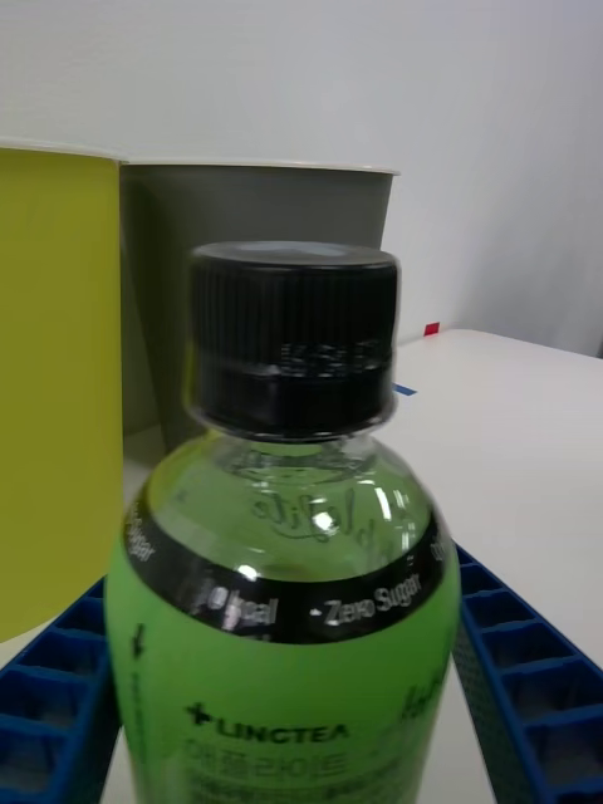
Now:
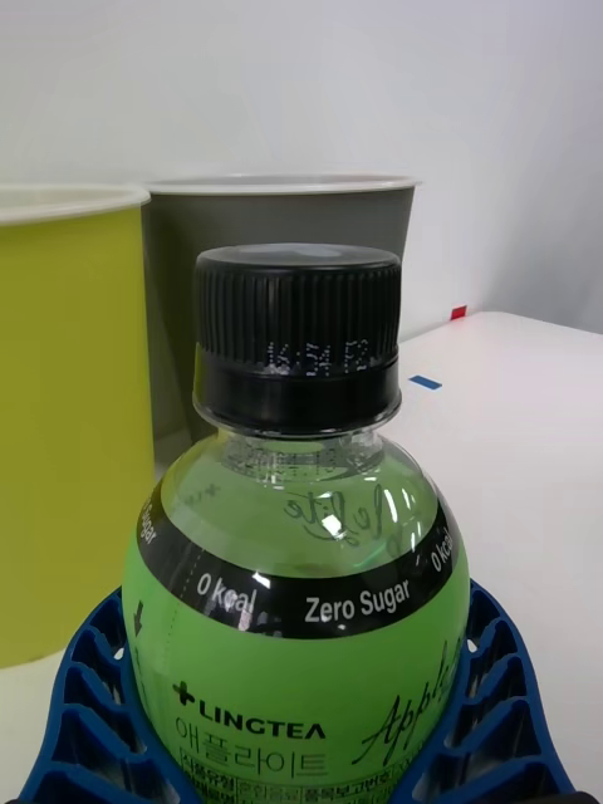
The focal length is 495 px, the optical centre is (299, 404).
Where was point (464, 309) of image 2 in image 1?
[437, 325]
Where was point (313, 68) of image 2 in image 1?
[293, 76]
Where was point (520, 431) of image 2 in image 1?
[494, 434]
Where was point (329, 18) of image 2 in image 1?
[309, 30]
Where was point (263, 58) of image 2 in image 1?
[244, 62]
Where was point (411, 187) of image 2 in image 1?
[389, 175]
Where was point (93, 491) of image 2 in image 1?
[55, 462]
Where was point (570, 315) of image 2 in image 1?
[538, 338]
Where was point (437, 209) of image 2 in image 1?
[411, 224]
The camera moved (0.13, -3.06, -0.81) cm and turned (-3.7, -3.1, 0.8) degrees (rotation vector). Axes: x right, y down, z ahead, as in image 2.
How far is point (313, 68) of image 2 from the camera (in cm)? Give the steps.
In image 1: (293, 76)
Lens distortion: small
Without the rotation = (293, 76) rotated by (3.7, 3.1, -0.8) degrees = (315, 28)
Shift in y = 28 − 68 = -40 px
Pixels from centre = 28 − 404 = -376 px
Depth = (focal length × move down − pixels from centre × move ahead) / shift = (495 × (-3.06) − (-376) × (-0.81)) / (-40) = (-1514.7 − 304.56) / (-40) = -1819.26 / (-40) = 45.5 cm
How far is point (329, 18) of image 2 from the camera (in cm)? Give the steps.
In image 1: (309, 30)
Lens distortion: small
Without the rotation = (309, 30) rotated by (3.7, 3.1, -0.8) degrees = (331, -24)
Shift in y = -24 − 18 = -42 px
Pixels from centre = -24 − 404 = -428 px
Depth = (focal length × move down − pixels from centre × move ahead) / shift = (495 × (-3.06) − (-428) × (-0.81)) / (-42) = (-1514.7 − 346.68) / (-42) = -1861.38 / (-42) = 44.3 cm
